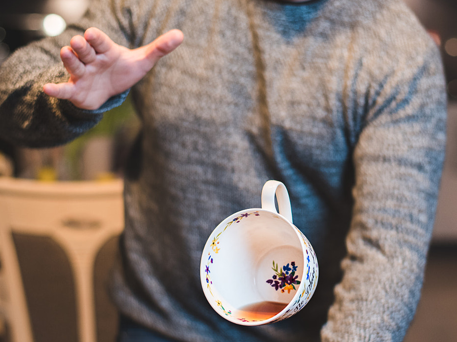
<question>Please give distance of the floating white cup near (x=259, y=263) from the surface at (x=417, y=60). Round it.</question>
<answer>41 centimetres</answer>
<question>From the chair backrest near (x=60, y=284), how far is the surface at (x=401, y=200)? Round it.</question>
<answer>110 centimetres</answer>
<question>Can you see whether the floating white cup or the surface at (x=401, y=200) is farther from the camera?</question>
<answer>The surface at (x=401, y=200)</answer>
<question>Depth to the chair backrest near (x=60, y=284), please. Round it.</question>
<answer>225 centimetres</answer>
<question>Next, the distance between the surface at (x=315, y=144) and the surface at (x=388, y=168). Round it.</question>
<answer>10 centimetres</answer>
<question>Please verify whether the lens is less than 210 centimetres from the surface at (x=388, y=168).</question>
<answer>Yes</answer>
